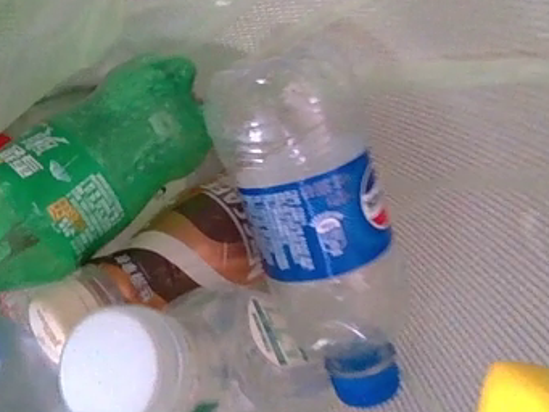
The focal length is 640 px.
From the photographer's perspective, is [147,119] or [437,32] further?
[147,119]

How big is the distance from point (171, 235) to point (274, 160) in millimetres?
60

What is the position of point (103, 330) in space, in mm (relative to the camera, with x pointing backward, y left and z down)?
(-199, 54, 40)

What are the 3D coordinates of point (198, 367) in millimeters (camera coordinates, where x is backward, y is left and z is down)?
(-216, 26, 54)

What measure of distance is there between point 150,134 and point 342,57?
0.283 ft

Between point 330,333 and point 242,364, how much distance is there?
0.043 meters

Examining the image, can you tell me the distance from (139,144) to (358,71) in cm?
9.5

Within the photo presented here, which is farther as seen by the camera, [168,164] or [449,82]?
[168,164]

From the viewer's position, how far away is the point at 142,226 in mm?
281

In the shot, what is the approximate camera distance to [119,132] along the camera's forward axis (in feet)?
0.854

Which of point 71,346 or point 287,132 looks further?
point 287,132

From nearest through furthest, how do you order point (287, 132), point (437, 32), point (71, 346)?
point (71, 346) → point (437, 32) → point (287, 132)

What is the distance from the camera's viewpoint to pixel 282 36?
251 mm

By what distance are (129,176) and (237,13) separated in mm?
80

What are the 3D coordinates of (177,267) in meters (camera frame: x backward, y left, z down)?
(-0.264, 0.041, 0.026)

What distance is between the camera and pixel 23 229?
0.236 meters

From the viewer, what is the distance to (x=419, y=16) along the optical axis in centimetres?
21.8

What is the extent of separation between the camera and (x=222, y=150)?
0.252 metres

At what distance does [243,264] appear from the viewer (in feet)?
0.914

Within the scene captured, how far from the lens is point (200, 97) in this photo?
288 mm

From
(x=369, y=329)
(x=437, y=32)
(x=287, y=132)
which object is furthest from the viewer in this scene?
(x=369, y=329)

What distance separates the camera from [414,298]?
282 mm

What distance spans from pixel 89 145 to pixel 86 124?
0.010 metres
